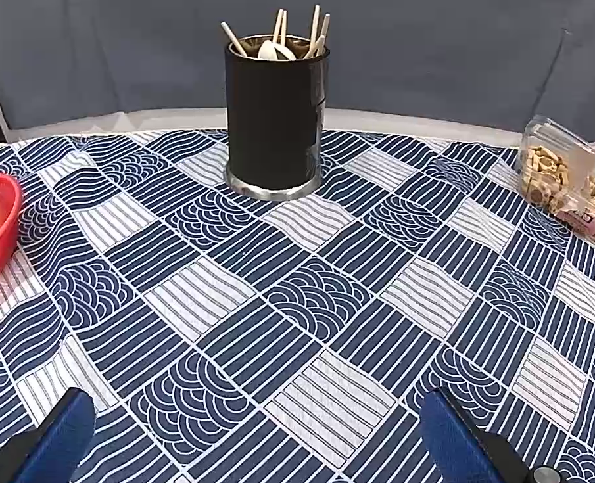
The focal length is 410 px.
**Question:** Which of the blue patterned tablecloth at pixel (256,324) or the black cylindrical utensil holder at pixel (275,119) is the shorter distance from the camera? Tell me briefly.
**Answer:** Going with the blue patterned tablecloth.

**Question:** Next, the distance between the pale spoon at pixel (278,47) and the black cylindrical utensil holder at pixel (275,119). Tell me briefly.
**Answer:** Best guess: 74 millimetres.

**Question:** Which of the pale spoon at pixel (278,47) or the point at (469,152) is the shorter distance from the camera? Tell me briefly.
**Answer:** The pale spoon at pixel (278,47) sits closer.

